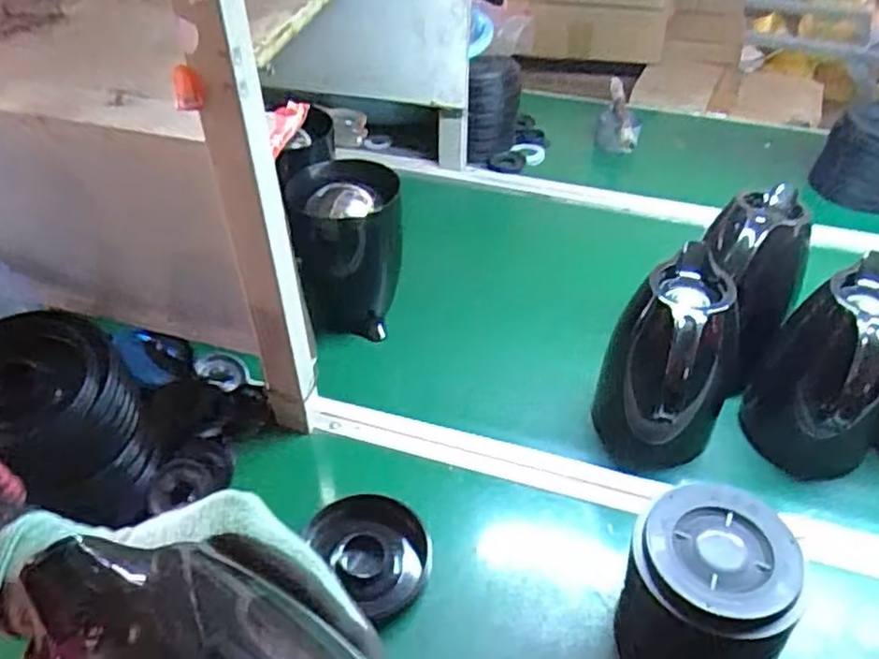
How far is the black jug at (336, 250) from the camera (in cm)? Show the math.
Opposite edges: (342, 159), (342, 333)
Physical size ≈ 21.1 cm
Size in the image = 333 − 159 = 174 px
Focal length ≈ 690 px
Distance = focal length × physical size / size in the image = 690 × 21.1 / 174 = 83.7 cm
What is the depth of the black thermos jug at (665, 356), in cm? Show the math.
Opposite edges: (707, 246), (631, 471)
Physical size ≈ 23.7 cm
Size in the image = √((707 − 631)² + (471 − 246)²) = 237 px
Distance = focal length × physical size / size in the image = 690 × 23.7 / 237 = 69.0 cm
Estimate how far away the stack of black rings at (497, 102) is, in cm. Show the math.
Opposite edges: (487, 55), (485, 164)
Physical size ≈ 16.8 cm
Size in the image = √((487 − 485)² + (164 − 55)²) = 109 px
Distance = focal length × physical size / size in the image = 690 × 16.8 / 109 = 106.3 cm
